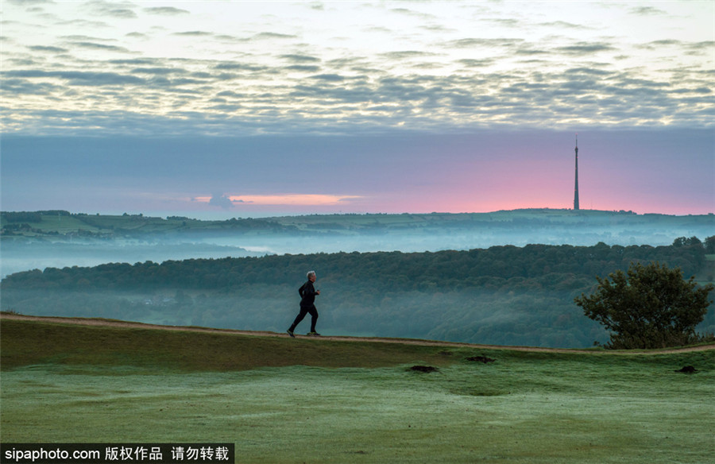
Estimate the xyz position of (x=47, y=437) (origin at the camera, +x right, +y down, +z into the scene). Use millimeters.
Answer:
(-5399, 3574, 11938)

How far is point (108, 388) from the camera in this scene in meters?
19.5

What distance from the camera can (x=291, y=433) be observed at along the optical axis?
13.0m

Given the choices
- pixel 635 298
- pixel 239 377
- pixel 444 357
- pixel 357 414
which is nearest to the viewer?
pixel 357 414

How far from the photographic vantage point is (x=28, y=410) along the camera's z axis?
49.0 ft

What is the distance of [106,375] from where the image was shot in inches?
877

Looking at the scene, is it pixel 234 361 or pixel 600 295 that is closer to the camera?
pixel 234 361

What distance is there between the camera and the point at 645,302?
40.8m

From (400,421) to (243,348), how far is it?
13.2m

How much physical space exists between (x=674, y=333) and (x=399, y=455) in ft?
107

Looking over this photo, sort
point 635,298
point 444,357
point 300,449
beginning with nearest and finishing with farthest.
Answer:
point 300,449
point 444,357
point 635,298

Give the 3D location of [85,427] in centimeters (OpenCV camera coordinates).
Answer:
(-513, 369, 1294)

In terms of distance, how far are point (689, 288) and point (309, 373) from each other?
28.3 meters

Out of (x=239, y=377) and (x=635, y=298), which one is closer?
(x=239, y=377)

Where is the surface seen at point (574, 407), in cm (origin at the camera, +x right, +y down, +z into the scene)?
(554, 447, 1750)

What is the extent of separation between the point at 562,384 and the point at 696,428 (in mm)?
8482

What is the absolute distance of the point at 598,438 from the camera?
12977 mm

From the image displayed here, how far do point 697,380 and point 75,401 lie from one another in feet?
65.3

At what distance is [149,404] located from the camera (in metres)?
16.1

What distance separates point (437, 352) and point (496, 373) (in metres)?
4.08

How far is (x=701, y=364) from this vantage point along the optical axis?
1061 inches

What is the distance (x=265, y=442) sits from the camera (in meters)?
12.1
